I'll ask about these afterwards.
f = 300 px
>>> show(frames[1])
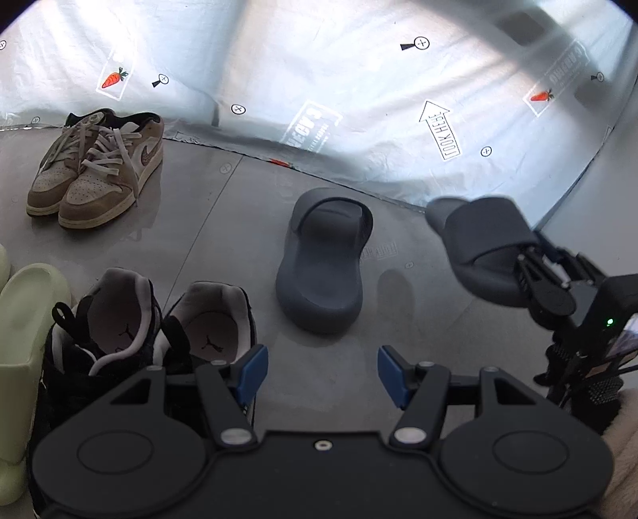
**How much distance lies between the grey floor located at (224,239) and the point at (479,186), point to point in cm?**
55.1

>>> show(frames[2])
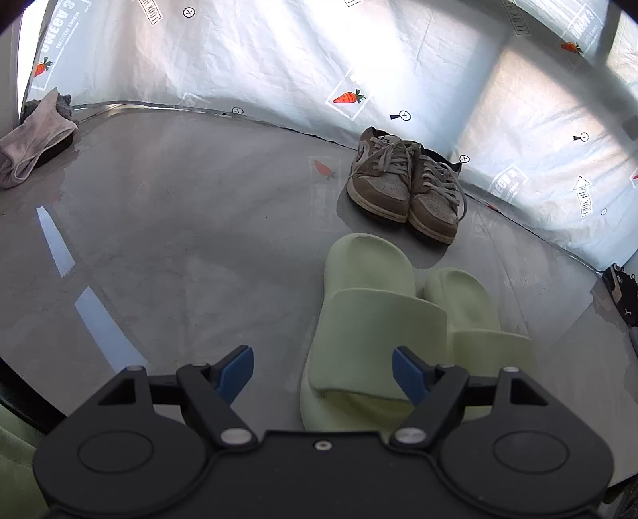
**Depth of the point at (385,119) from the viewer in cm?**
62.5

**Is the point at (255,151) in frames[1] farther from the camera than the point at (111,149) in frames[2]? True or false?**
True

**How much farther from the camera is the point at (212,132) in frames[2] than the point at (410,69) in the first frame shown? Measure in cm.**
8.2

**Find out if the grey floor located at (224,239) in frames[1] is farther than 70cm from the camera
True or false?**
False

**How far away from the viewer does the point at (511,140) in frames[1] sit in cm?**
50.6

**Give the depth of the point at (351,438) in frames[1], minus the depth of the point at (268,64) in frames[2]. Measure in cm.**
-49.2

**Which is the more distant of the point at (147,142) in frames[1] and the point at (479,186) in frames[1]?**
point at (479,186) in frames[1]

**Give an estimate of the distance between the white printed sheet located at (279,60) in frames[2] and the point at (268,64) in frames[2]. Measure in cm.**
3.0

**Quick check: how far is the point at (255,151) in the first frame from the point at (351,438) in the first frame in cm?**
57.3

